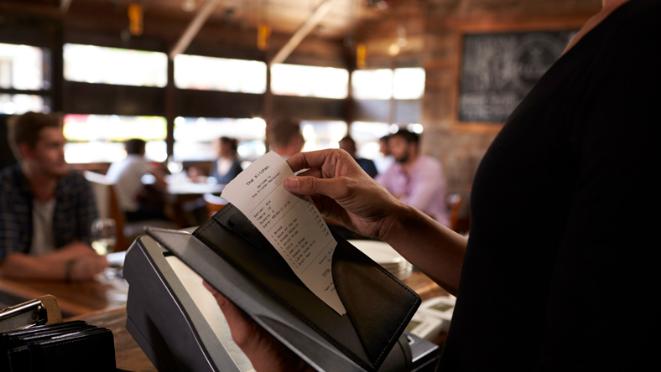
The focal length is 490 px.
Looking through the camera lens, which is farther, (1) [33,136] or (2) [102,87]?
(2) [102,87]

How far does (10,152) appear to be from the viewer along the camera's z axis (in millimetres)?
5352

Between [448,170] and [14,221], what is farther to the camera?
[448,170]

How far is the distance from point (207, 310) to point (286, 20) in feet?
24.6

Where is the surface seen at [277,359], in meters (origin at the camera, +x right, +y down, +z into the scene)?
(-0.07, 0.24, 0.66)

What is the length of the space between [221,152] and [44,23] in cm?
244

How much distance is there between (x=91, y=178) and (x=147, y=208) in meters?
0.60

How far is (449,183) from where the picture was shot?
19.5ft

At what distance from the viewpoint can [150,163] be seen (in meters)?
6.38

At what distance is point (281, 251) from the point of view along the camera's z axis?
65 cm

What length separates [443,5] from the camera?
5789mm

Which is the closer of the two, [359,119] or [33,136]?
[33,136]

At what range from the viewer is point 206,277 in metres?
0.59

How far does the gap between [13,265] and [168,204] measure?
3.85m

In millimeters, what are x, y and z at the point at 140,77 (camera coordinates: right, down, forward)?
(-2581, -1476, 6637)

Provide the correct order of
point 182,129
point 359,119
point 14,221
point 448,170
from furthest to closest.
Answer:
point 359,119 → point 182,129 → point 448,170 → point 14,221

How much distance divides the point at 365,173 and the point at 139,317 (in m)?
0.41

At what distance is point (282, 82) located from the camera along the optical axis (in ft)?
26.7

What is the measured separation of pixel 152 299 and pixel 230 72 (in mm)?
7227

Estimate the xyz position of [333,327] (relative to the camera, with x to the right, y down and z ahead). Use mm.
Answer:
(4, 175, 606)

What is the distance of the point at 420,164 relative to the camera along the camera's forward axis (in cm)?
411

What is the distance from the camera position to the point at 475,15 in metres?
5.64

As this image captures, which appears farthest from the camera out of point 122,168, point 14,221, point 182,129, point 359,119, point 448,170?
point 359,119
